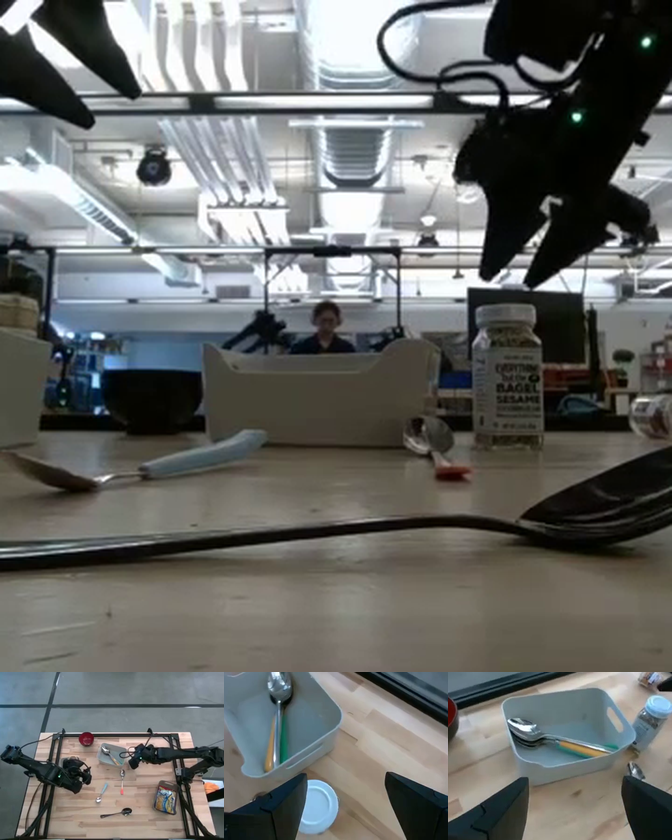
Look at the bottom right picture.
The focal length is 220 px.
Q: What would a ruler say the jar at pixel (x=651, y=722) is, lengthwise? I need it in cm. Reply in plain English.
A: Judging from the image, the jar at pixel (x=651, y=722) is about 9.8 centimeters long.
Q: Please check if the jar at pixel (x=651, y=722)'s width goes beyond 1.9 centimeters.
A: yes
